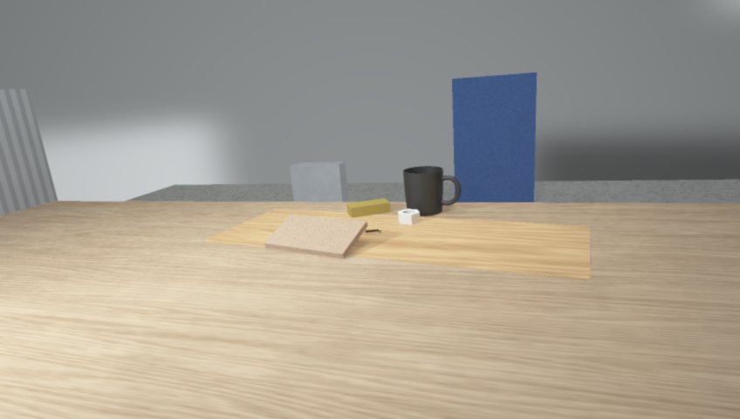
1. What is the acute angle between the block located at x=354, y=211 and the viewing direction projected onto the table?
about 76 degrees
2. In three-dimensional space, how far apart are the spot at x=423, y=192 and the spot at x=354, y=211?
about 152mm
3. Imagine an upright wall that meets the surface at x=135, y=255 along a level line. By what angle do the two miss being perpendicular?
about 0 degrees
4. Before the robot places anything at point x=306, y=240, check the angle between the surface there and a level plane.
about 21 degrees
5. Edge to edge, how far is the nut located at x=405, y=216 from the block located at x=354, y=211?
about 64mm
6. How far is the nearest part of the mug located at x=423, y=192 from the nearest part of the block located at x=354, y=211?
about 34mm
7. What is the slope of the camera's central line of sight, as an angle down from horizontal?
about 15 degrees
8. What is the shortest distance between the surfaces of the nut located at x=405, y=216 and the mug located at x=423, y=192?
about 18mm
